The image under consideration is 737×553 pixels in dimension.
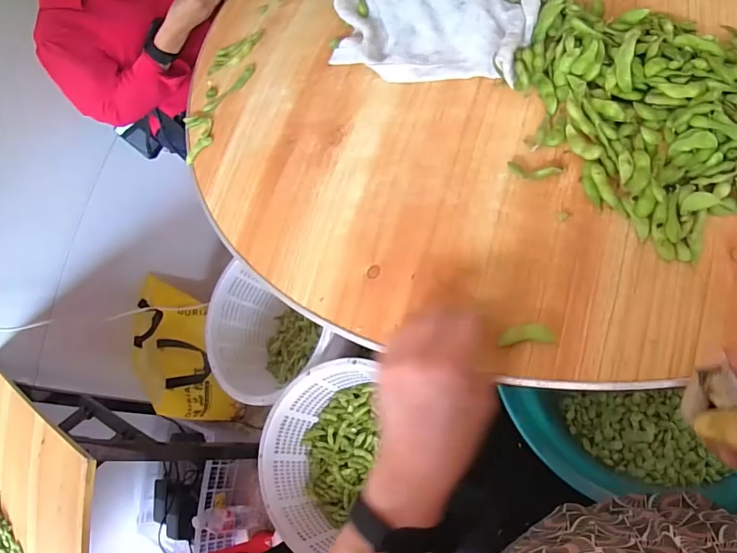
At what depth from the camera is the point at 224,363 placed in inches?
48.05

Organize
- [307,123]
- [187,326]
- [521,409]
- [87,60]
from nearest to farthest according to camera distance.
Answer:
[521,409] < [307,123] < [87,60] < [187,326]

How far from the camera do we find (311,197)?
49.7cm

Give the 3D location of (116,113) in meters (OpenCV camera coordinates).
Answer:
(-0.517, -0.331, 0.865)

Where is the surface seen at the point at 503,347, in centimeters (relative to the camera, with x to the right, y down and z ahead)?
(9.9, 5.2, 35.2)

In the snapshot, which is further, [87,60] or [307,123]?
[87,60]

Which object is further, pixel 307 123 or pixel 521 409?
pixel 307 123

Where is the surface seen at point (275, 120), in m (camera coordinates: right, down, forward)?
(-0.117, -0.187, 0.569)

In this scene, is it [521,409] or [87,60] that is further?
[87,60]

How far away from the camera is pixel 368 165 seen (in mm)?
472

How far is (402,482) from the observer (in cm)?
31.2

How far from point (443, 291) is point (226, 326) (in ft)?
3.228

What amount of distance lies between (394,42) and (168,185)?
0.980 m

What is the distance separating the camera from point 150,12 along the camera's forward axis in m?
0.823

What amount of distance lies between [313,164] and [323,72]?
13.7 cm

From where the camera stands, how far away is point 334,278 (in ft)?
1.477

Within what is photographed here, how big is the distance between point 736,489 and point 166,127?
1179 millimetres

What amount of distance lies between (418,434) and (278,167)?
1.131 ft

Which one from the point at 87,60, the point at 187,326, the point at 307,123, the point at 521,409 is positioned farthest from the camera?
the point at 187,326

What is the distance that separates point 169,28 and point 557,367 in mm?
866

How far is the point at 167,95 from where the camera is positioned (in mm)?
913

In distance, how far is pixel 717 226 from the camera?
11.98 inches

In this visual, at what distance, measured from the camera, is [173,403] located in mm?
1118
